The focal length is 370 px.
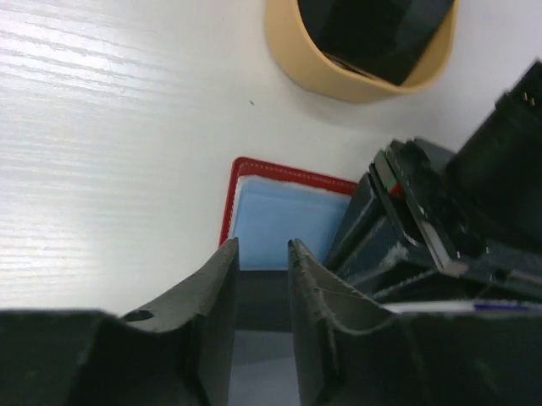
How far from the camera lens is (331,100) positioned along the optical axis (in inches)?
8.87

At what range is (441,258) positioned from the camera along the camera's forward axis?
0.439 ft

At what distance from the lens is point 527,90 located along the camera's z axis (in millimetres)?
138

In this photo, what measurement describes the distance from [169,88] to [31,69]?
62mm

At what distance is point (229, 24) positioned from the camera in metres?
0.199

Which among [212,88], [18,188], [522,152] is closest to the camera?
[522,152]

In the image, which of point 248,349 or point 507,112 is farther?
point 248,349

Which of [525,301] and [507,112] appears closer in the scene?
[507,112]

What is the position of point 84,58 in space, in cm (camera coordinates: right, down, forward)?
(-8.9, -6.9, 17.2)

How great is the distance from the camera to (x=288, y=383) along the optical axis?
0.719 ft

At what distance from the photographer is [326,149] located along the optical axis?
225mm

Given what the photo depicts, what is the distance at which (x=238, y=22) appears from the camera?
20.1 centimetres

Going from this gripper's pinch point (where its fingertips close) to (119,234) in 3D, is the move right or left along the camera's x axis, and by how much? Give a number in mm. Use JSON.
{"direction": "left", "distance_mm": 72}

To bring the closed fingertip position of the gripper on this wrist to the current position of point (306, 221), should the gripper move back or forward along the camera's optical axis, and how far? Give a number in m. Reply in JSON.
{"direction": "forward", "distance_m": 0.064}

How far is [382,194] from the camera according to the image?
170 mm

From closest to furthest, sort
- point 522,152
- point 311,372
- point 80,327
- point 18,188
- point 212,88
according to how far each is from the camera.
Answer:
1. point 80,327
2. point 311,372
3. point 522,152
4. point 18,188
5. point 212,88

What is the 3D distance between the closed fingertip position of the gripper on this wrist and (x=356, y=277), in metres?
0.053

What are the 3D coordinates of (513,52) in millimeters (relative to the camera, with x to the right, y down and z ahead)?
(190, -118, 287)

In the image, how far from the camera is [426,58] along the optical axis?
0.206m

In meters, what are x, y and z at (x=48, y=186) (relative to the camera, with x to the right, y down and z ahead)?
(-0.104, -0.008, 0.168)

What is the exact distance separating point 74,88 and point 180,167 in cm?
6.2

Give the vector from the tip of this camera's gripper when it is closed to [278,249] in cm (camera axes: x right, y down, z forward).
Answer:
(0.7, 0.9, 5.8)

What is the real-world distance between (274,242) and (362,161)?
0.080m

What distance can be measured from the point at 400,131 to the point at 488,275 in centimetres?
12.2

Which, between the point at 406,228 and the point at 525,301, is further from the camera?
the point at 525,301

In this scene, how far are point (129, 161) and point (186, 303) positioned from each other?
121mm

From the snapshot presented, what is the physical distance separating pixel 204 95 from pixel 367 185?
0.098 meters
